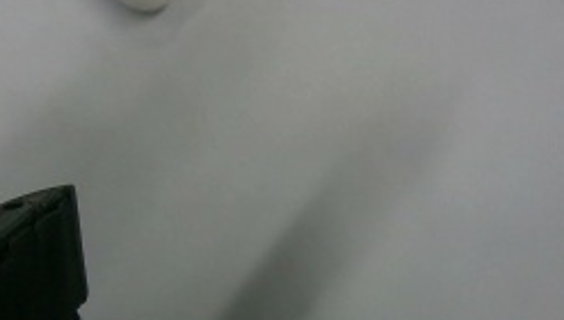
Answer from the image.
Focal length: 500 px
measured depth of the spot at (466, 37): 197 mm
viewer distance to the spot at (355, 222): 181 mm
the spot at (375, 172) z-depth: 185 mm
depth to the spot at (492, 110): 194 mm
